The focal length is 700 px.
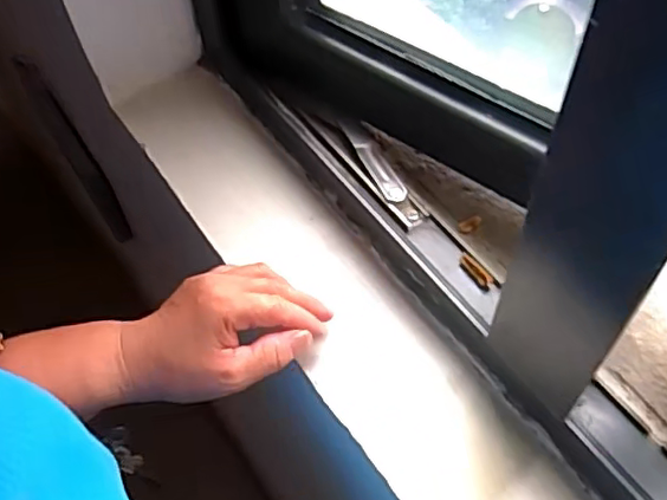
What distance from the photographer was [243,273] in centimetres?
47.9

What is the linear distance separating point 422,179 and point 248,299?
205 millimetres

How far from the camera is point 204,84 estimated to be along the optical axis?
662mm

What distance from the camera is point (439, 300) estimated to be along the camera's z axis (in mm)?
481

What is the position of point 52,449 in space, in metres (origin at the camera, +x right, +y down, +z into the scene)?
(-0.104, 0.074, 0.263)

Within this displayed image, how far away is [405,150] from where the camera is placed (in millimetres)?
590

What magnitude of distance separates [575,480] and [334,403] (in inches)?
6.35

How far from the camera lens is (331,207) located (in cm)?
57.5

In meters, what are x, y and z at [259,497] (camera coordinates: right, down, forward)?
(-0.119, 0.394, 1.133)

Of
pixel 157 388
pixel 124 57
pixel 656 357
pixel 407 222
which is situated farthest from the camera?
pixel 124 57

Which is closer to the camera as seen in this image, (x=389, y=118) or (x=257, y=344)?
(x=257, y=344)

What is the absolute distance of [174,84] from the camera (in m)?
0.657

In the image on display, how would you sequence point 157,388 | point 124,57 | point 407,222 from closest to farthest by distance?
point 157,388
point 407,222
point 124,57

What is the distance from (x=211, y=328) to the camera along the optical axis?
0.432 meters

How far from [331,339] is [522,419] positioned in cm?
14.1

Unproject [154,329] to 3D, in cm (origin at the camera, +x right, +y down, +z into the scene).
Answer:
(-11.4, 5.0, 44.9)

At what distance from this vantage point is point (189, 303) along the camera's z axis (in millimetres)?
439

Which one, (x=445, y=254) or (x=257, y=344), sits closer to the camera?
(x=257, y=344)

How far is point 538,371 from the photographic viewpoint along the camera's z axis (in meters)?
0.433

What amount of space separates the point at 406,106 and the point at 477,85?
6.4 cm

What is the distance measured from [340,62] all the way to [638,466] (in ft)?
1.194

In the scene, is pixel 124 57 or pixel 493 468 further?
pixel 124 57

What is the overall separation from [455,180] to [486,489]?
24.7cm
